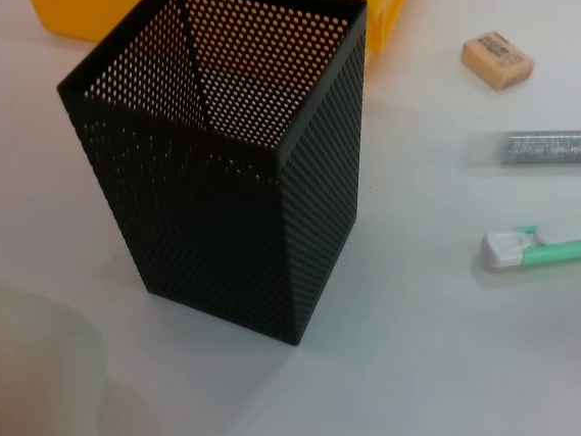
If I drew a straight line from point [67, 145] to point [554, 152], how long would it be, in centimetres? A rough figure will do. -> 24 cm.
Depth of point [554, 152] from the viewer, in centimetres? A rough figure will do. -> 29 cm.
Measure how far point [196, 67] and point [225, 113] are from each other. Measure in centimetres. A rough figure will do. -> 2 cm.
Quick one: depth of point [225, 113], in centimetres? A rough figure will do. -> 26 cm.
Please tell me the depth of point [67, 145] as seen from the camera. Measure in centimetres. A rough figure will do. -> 33 cm.
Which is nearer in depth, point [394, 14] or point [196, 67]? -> Point [196, 67].
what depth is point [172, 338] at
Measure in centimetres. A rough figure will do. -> 25 cm.
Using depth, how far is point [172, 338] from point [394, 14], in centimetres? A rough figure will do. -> 20 cm.
